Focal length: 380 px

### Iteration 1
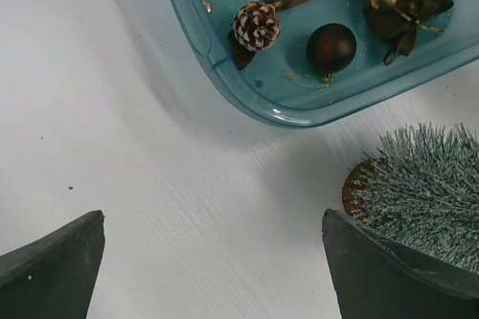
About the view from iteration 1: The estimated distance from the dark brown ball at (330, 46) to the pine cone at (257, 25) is 7 cm.

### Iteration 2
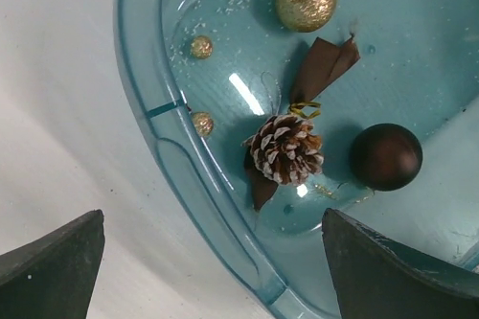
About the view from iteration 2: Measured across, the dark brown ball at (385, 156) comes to 5 cm.
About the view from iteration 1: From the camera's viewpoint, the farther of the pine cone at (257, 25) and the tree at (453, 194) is the pine cone.
